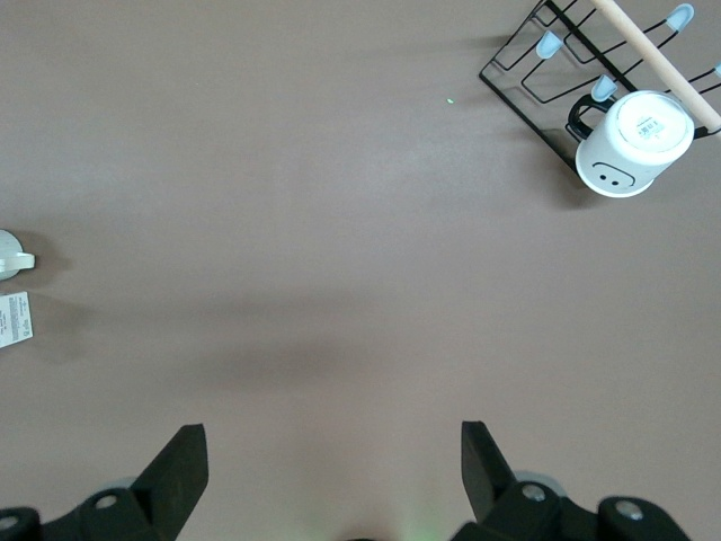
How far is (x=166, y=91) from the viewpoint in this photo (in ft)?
2.005

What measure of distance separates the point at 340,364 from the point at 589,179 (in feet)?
1.369

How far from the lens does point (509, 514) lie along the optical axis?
0.317 ft

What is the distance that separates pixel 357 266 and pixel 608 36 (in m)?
0.461

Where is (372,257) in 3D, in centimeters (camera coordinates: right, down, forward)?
(1.3, -2.1, 63.3)

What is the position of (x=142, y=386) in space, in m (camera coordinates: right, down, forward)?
(-0.340, 0.175, 0.667)

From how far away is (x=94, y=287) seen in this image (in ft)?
2.132

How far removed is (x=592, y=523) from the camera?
0.324ft

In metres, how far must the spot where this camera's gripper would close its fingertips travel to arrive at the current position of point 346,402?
0.517

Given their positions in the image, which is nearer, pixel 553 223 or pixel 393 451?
pixel 553 223

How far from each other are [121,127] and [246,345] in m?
0.362

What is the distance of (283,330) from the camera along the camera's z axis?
0.650 m

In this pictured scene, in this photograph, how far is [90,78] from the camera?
61.1cm

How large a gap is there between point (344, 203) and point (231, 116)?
200 mm

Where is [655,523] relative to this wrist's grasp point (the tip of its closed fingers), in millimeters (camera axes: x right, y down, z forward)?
(72, -7, -73)

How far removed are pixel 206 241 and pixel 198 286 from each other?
0.225 feet

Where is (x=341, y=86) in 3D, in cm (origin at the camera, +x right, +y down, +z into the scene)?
(-3.0, -25.9, 60.4)

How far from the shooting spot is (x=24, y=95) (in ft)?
2.022

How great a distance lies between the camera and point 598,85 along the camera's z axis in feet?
1.479

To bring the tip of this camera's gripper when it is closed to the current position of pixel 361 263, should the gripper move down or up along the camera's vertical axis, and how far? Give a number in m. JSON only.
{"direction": "up", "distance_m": 0.073}

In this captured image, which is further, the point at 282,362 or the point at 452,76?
the point at 282,362

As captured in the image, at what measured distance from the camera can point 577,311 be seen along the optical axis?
63.5cm

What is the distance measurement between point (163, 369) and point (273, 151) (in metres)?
0.368

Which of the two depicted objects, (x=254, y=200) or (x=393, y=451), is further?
(x=393, y=451)

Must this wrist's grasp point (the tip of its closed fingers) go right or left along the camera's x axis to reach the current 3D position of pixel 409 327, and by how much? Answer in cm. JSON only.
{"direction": "right", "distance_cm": 7.9}
